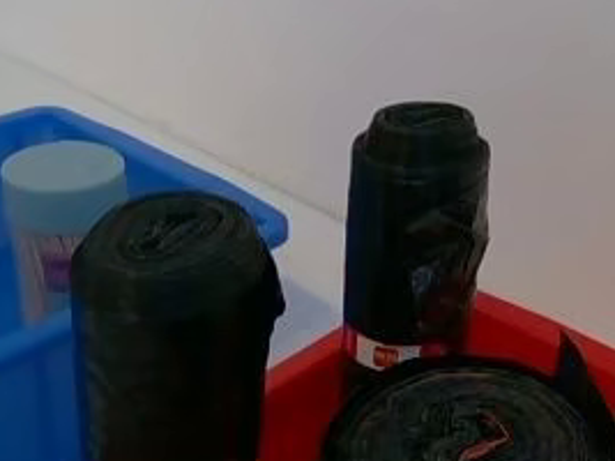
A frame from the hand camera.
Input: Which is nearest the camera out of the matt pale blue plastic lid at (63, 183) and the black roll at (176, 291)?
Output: The black roll sits closer.
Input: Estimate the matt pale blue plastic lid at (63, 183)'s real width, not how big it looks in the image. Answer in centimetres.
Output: I'd say 4.7 cm.
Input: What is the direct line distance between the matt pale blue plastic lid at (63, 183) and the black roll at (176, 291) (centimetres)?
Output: My estimate is 22.2 cm.
